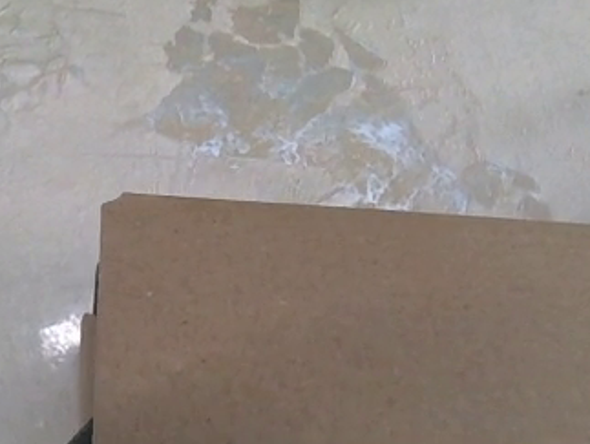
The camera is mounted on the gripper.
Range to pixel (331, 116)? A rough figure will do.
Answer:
0.28 meters.
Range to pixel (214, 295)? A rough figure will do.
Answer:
0.10 meters.
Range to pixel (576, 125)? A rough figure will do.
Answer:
0.32 meters.
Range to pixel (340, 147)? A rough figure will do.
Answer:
0.28 meters.
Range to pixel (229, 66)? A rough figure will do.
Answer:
0.28 meters.
